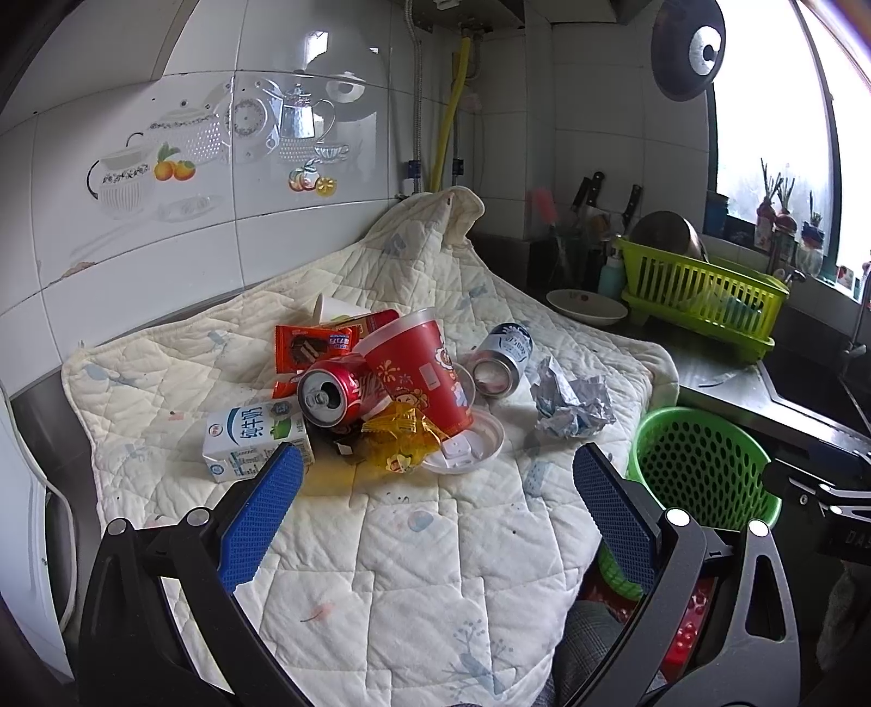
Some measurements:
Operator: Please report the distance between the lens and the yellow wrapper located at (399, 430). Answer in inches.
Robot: roughly 10.1 inches
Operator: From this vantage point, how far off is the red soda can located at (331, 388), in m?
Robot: roughly 0.289 metres
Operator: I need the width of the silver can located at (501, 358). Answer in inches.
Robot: roughly 2.4 inches
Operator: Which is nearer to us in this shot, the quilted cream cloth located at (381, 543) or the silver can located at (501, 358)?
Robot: the quilted cream cloth
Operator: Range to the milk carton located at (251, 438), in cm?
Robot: roughly 26.6 centimetres
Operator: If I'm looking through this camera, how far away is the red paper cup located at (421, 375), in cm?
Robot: roughly 29.2 centimetres
